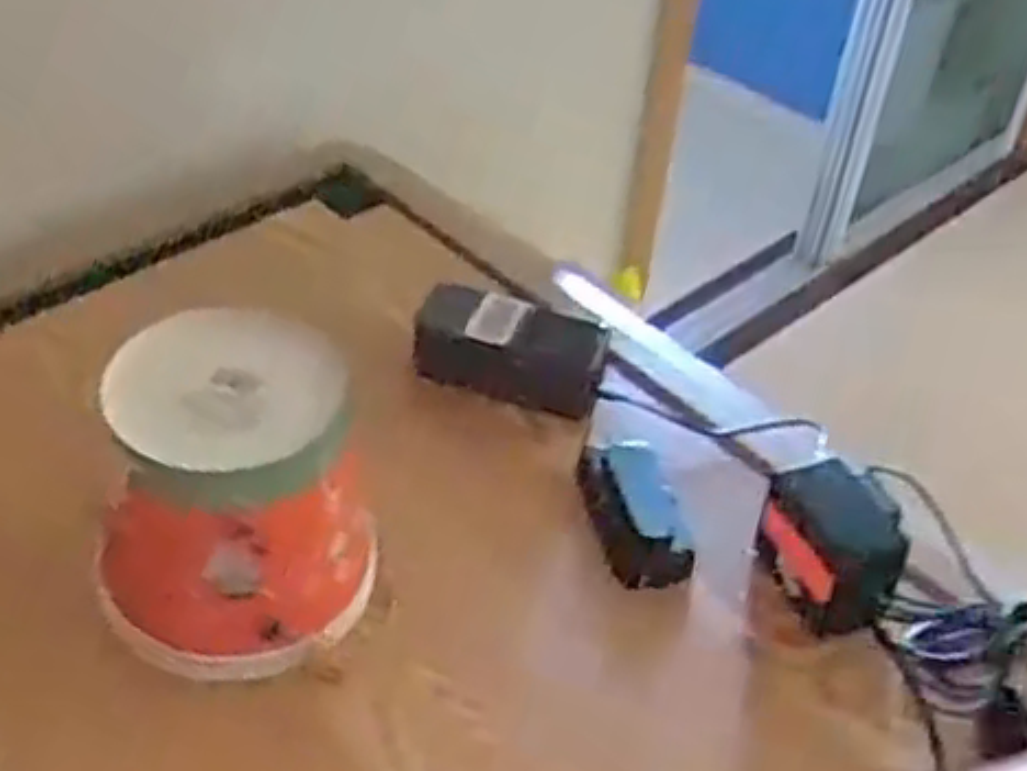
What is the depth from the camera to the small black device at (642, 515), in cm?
83.8
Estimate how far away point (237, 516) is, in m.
0.662
